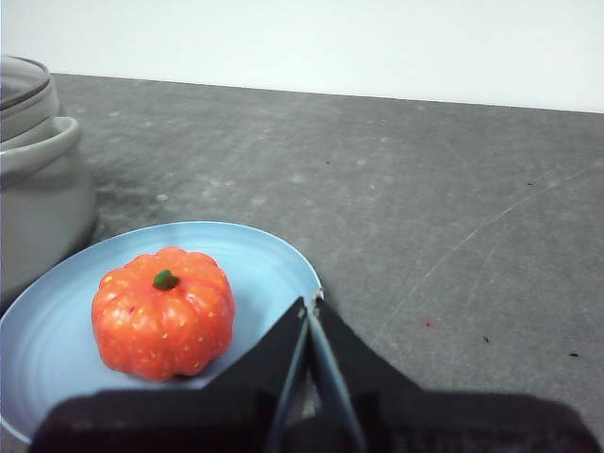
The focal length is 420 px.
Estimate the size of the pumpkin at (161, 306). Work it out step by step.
Actual size ≈ 7.6 cm
Edges: (147, 253), (179, 374)
Size in the image = √((179 - 147)² + (374 - 253)²) = 125 px
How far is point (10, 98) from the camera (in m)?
0.27
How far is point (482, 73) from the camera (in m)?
0.68
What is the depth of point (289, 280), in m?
0.32
